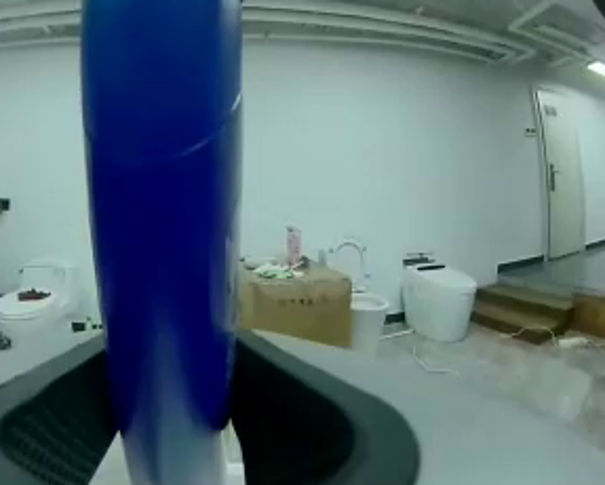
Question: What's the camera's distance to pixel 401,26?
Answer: 2.5 m

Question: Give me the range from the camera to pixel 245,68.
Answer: 2.4 m

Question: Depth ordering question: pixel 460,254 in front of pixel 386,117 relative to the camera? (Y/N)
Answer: N

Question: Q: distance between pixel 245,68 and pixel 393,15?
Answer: 1.3 m

